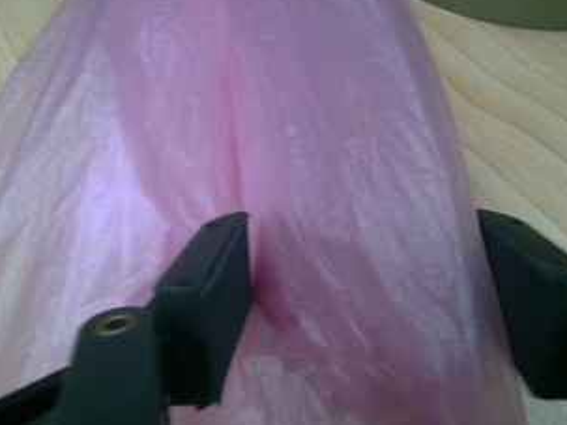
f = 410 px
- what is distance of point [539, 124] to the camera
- 0.122 meters
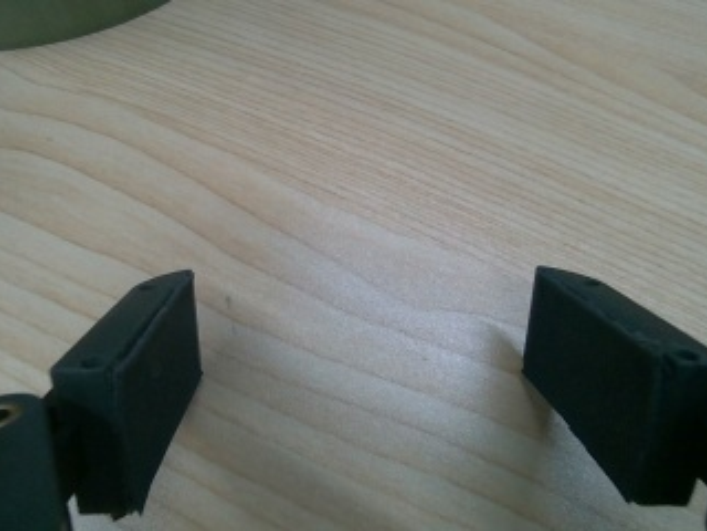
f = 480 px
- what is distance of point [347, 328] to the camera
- 0.109 meters
